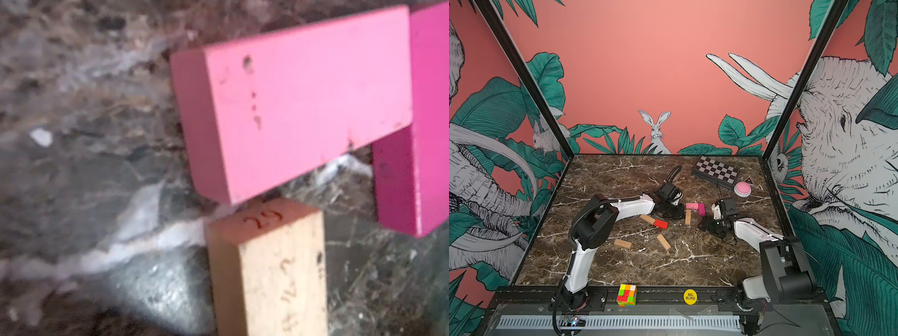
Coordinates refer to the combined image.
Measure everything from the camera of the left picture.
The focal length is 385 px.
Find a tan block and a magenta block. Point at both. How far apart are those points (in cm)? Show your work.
Tan block: at (283, 332), depth ≈ 9.0 cm
Magenta block: at (437, 112), depth ≈ 10.9 cm
Gap across the image ≈ 7.0 cm
Depth gap = 10.9 - 9.0 = 1.9 cm
Total distance = √(gap across the image² + depth gap²) = √(7.0² + 1.9²) = 7.3 cm
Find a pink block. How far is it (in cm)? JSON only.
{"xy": [306, 101], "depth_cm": 8.1}
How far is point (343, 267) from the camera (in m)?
0.122
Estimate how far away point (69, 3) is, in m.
0.068
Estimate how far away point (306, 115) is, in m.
0.082
